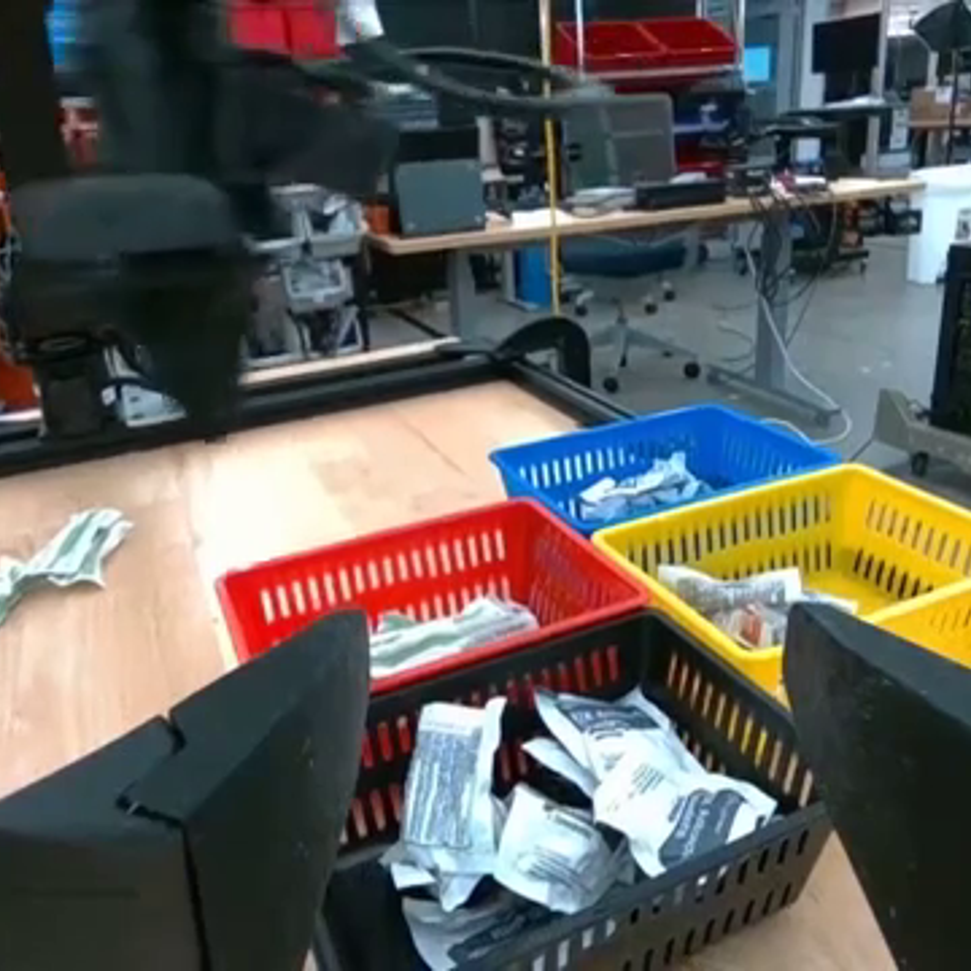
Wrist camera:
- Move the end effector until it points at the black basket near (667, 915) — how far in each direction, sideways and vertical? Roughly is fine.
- Approximately 4cm right and 14cm down.
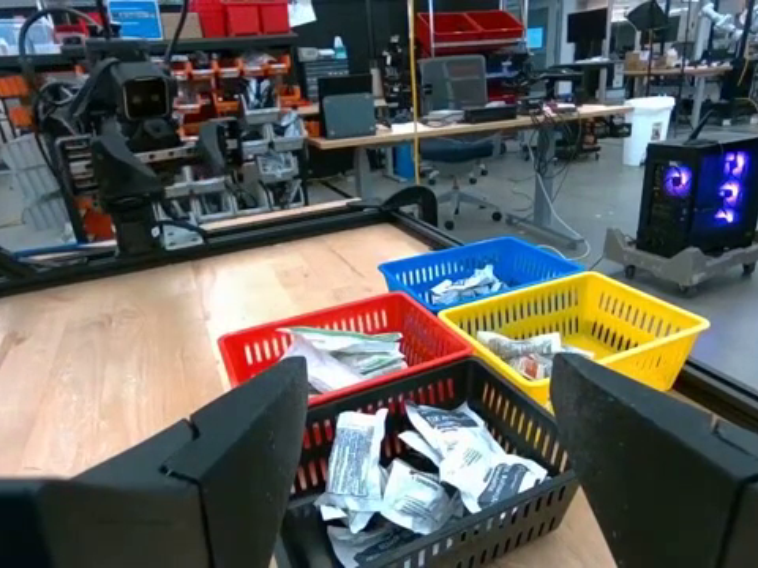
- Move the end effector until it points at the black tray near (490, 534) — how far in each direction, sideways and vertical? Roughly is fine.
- Approximately 4cm right and 14cm down.
